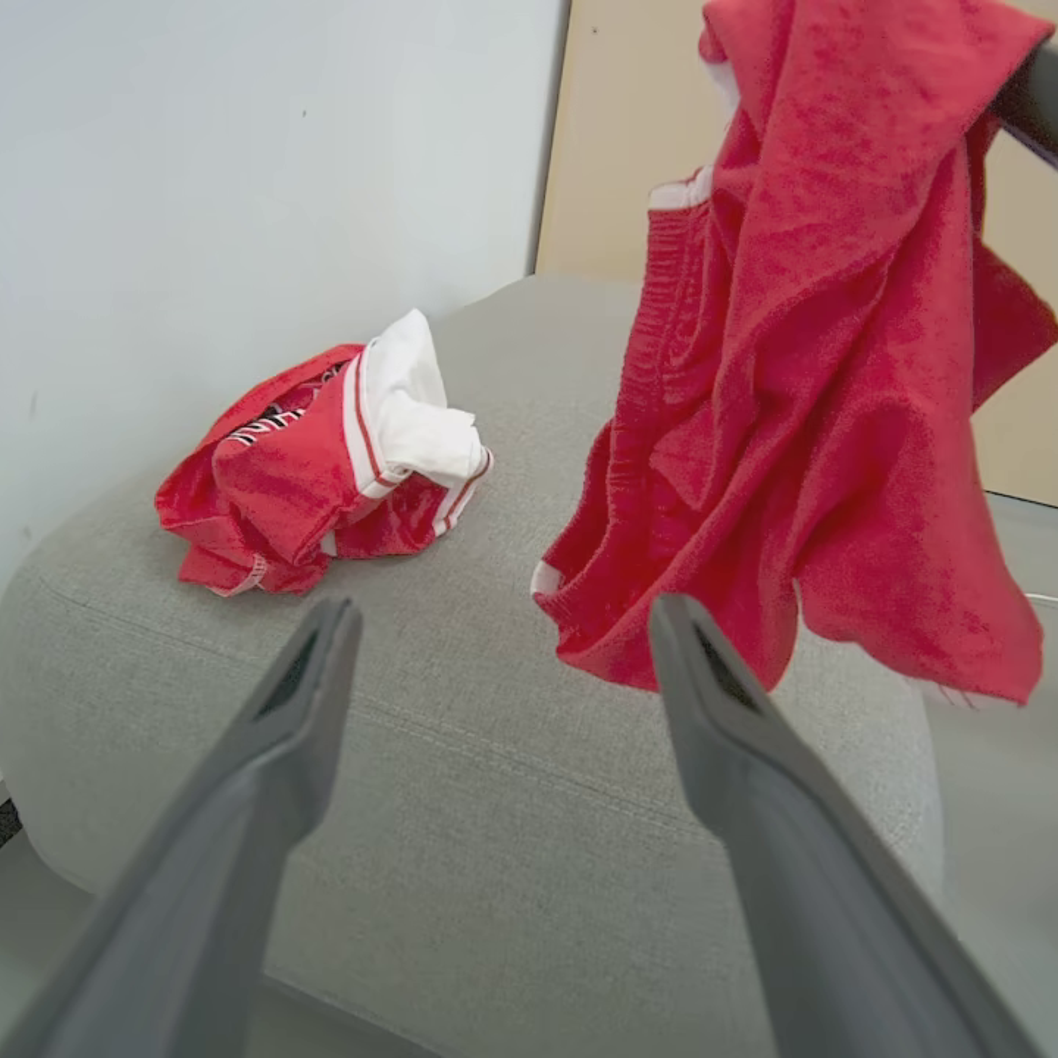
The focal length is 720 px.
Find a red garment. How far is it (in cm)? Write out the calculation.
Position in the image: (334, 468)
Opposite edges: (189, 539), (457, 410)
Size in the image = √((457 - 189)² + (539 - 410)²) = 297 px
Physical size ≈ 16.3 cm
Distance = focal length × physical size / size in the image = 720 × 16.3 / 297 = 39.5 cm
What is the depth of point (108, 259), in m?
0.557
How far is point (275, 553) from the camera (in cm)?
37.1
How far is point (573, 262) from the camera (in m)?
1.444
